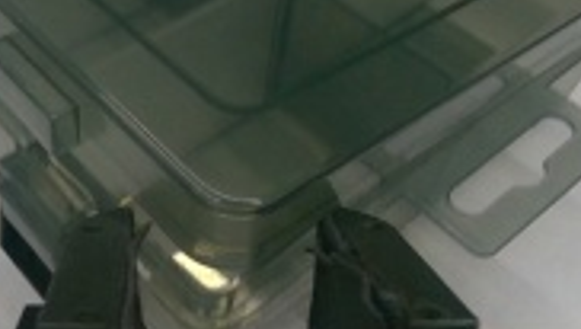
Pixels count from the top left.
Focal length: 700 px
How far from the camera would you say the spot at pixel <442, 49> is? Report lengths in cm. Answer in a sentence.
Answer: The spot at pixel <442, 49> is at a depth of 13.0 cm.
Estimate the depth separation of the spot at pixel <467, 279> relative to the spot at pixel <371, 273>. Report lengths in cm. Answer in a sentence.
Answer: The front-to-back separation from the spot at pixel <371, 273> back to the spot at pixel <467, 279> is 7.5 cm.
Which lies at the greater depth: the spot at pixel <378, 148> or the spot at pixel <531, 49>? Answer in a sentence.
Answer: Of the spot at pixel <378, 148> and the spot at pixel <531, 49>, the one farther from the camera is the spot at pixel <531, 49>.
Where along the depth axis is the spot at pixel <23, 247>, counting from the camera? Report lengths in cm. Answer in a sentence.
Answer: The distance from the camera to the spot at pixel <23, 247> is 12.7 cm.
Is the spot at pixel <225, 250> out past 5 cm from the camera? Return a boolean.
Answer: True
what is distance between the spot at pixel <442, 49> and the spot at pixel <371, 273>
Report lengths in cm. Answer in a sentence.
Answer: The direct distance between the spot at pixel <442, 49> and the spot at pixel <371, 273> works out to 6.0 cm.
